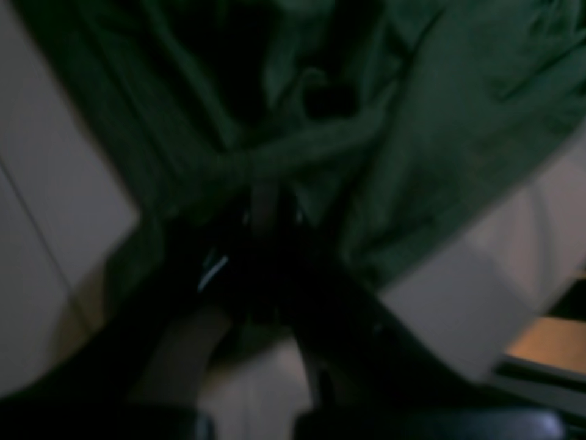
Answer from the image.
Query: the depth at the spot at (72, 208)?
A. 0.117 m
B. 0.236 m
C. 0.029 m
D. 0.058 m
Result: A.
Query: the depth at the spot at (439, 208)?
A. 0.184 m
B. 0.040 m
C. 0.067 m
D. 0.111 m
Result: A.
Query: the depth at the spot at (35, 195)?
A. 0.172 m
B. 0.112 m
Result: B.
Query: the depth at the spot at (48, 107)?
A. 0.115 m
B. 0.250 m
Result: A.
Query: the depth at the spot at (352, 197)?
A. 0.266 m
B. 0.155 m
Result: B.
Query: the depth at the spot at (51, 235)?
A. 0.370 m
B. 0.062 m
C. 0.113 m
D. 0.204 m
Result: C.
